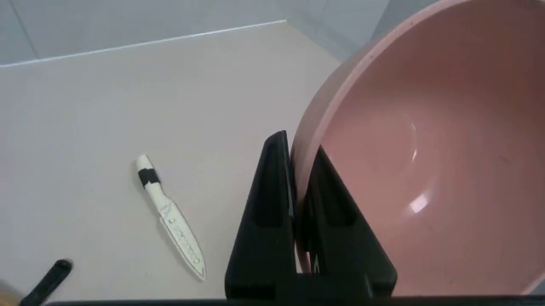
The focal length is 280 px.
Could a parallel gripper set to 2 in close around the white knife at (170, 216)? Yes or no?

Yes.

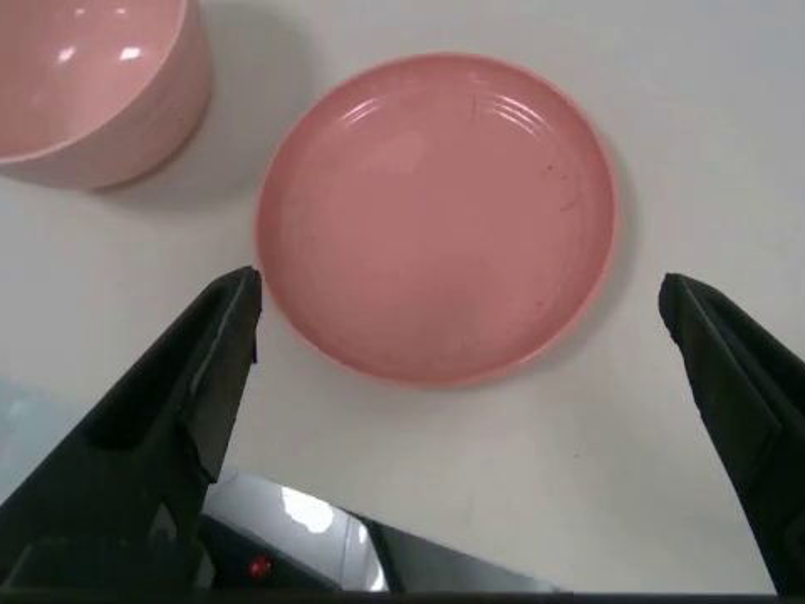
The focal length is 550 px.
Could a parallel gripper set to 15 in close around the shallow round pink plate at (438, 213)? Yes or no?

Yes.

